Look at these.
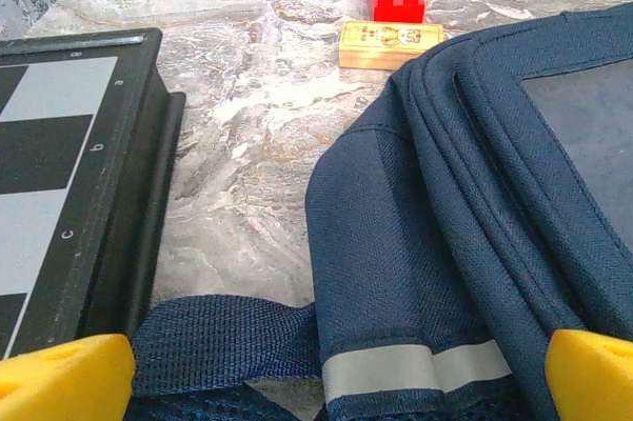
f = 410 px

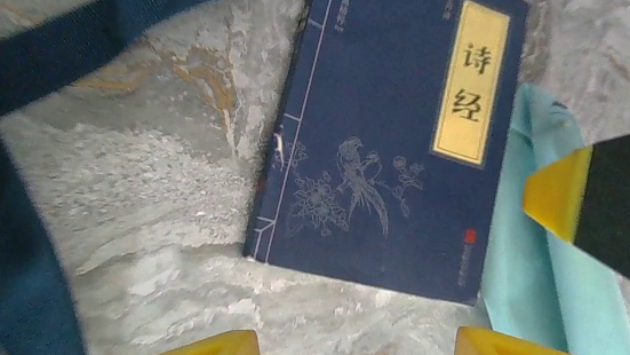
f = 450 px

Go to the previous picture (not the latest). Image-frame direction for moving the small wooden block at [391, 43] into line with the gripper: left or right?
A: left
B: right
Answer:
A: left
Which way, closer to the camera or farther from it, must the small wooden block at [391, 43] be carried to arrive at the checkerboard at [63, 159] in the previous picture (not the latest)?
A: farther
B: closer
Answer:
B: closer
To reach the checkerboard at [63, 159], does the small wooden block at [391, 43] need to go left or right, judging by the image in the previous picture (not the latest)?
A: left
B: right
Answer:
A: left
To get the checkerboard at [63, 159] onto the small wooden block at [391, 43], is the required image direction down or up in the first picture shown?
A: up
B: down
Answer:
A: up
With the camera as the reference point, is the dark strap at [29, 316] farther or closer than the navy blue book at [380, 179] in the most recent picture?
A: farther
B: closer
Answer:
B: closer
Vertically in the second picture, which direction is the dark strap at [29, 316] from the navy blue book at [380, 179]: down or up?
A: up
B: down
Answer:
B: down
